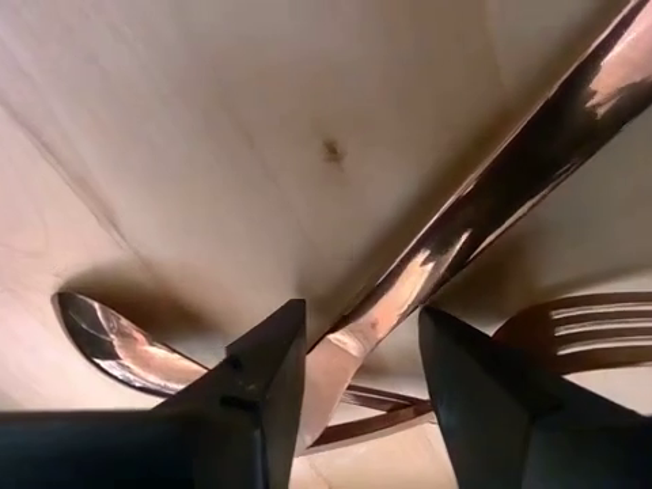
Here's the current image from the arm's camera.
**Question:** From this vantage point, how far off is the spoon @ (101, 337) in m? Return JSON.
**Answer:** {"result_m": 0.121}

**Question:** Say the depth of the fork @ (632, 330). Report lengths in m. Return JSON.
**Answer:** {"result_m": 0.091}

**Question:** For this image, is the long copper handle @ (467, 216) less than 0.1 metres away from the camera? Return JSON.
**Answer:** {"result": true}

**Question:** How much further away from here is the spot at pixel (93, 329) than the spot at pixel (429, 219) in m? Return JSON.
**Answer:** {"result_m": 0.031}

**Question:** So which is further, the spot at pixel (132, 378) or the spot at pixel (219, 182)? Return JSON.
**Answer:** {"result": "spot at pixel (132, 378)"}

